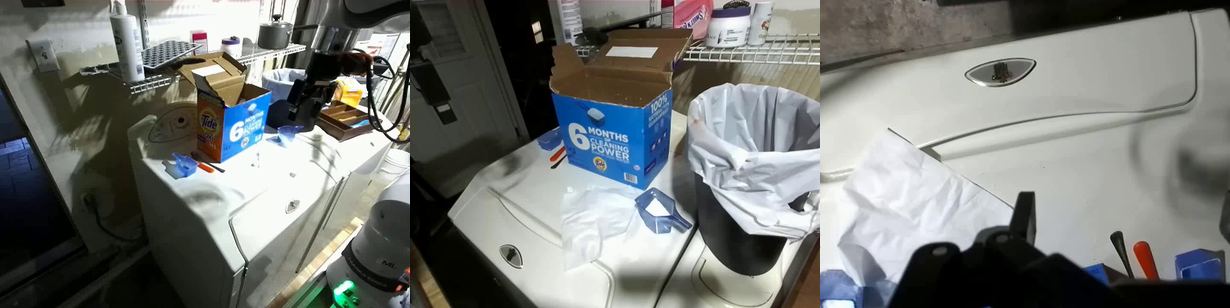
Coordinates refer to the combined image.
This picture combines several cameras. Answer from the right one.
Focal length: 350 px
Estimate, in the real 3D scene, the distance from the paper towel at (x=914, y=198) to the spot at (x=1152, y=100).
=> 346 millimetres.
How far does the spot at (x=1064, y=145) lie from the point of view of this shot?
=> 471 millimetres.
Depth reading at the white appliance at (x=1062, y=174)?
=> 479 millimetres.
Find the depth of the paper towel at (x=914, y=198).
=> 475 millimetres.
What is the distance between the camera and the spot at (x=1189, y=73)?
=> 464 millimetres.
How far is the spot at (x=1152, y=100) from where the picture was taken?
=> 467 millimetres.
